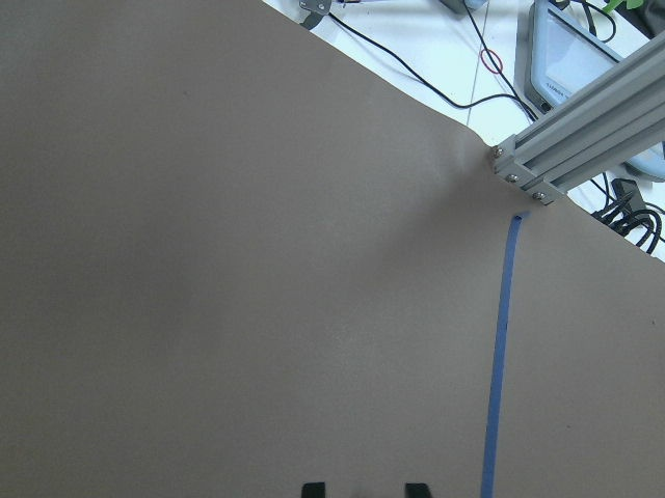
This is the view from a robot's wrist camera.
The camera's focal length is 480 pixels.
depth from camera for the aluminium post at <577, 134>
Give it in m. 0.369
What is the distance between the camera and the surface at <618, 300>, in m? 0.449
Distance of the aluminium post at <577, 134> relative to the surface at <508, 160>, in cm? 5.7
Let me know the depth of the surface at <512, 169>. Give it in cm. 41.3
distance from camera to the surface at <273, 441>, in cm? 26.1
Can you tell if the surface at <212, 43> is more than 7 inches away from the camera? yes
